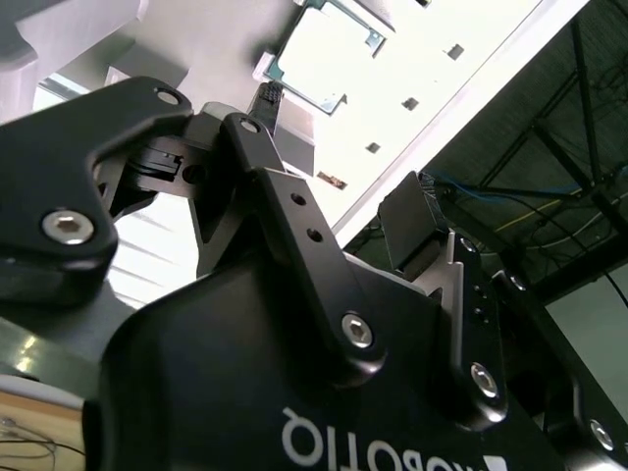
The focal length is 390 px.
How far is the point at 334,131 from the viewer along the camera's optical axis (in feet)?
0.891

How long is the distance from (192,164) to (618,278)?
4.272 feet

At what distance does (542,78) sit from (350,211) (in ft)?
3.215

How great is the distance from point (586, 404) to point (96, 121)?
130 millimetres

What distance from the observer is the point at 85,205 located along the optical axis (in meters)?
0.064

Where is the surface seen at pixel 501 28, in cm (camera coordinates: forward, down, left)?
(22.5, -12.0, -11.1)

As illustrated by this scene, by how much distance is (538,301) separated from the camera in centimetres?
12.6

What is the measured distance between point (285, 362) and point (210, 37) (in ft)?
0.710

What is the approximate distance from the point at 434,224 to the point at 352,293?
0.072 metres

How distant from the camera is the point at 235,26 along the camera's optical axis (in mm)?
221

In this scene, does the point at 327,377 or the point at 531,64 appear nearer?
the point at 327,377

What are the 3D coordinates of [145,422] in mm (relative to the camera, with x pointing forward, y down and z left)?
(51, 25, 22)

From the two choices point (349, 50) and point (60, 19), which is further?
point (349, 50)

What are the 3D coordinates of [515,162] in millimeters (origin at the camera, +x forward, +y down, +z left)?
(1185, -220, -625)

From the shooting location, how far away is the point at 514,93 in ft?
3.417

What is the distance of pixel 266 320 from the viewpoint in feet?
0.236

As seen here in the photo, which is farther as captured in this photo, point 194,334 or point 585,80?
point 585,80

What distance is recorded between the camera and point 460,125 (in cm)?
26.5

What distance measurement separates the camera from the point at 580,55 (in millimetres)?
923

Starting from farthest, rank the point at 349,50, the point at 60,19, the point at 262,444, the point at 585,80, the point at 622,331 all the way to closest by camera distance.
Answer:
the point at 622,331 > the point at 585,80 > the point at 349,50 > the point at 60,19 > the point at 262,444

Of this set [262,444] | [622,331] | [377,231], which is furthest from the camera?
[377,231]

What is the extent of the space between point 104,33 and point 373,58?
5.53 inches

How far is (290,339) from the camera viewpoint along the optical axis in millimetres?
71
